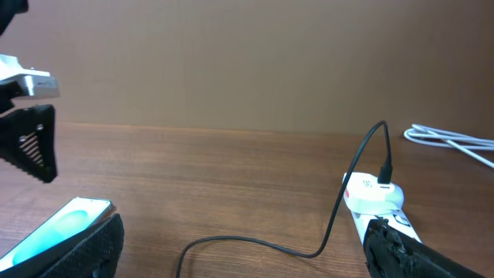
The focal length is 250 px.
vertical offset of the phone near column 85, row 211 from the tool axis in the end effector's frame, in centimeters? 17.5 centimetres down.
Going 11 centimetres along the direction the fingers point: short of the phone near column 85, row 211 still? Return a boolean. true
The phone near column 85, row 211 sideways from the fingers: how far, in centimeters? 23.3 centimetres to the left.
